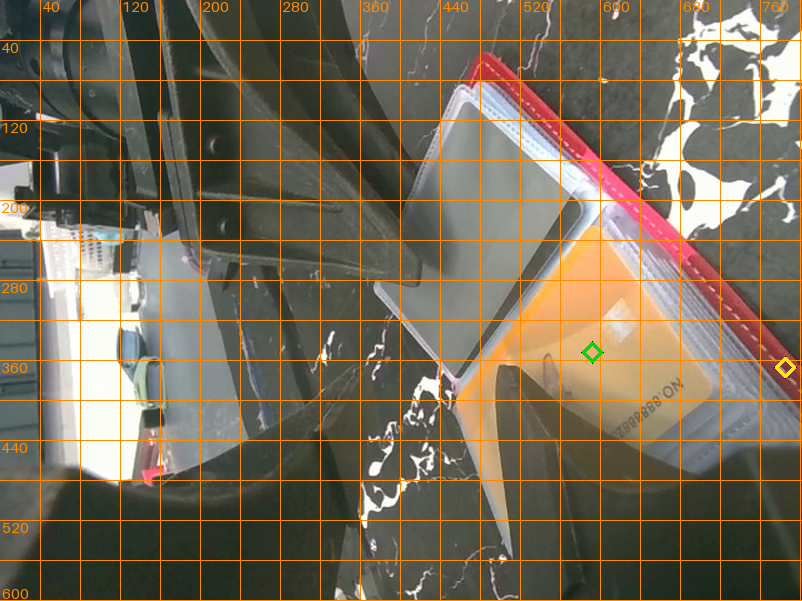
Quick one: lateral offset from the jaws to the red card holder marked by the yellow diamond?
Right 7.8 centimetres
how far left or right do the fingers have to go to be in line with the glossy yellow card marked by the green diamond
Right 4.2 centimetres
